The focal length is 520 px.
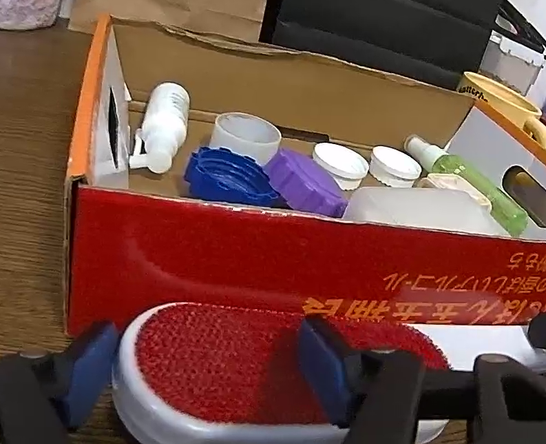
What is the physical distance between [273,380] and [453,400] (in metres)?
0.07

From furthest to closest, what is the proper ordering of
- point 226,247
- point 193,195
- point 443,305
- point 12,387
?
1. point 193,195
2. point 443,305
3. point 226,247
4. point 12,387

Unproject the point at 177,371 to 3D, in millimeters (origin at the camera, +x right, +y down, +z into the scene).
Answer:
(-28, 46, 151)

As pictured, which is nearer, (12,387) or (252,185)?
(12,387)

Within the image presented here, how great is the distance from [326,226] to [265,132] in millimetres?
183

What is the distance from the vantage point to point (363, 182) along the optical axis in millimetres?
375

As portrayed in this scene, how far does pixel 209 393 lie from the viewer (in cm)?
14.7

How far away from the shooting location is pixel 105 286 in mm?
165

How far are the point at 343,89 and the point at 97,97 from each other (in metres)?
0.24

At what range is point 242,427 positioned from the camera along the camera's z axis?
14.0cm

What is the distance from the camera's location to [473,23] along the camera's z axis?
53.6 centimetres

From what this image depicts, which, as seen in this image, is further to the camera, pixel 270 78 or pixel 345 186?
pixel 270 78

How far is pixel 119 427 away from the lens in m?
0.16

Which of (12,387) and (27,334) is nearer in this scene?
(12,387)

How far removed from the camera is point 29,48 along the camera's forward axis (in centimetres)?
42.6

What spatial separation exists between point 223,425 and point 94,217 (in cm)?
7.3

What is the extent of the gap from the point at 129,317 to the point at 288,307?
0.192 feet

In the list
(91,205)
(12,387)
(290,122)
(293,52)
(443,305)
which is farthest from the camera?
(290,122)

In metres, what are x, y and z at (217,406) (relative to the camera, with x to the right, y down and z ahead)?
(-0.015, 0.054, 0.144)

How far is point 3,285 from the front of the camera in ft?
0.64

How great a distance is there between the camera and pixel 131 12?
0.50m

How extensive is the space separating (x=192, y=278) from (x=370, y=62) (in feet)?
1.46

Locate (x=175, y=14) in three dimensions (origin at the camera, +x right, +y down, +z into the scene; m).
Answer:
(-0.100, -0.221, 0.510)
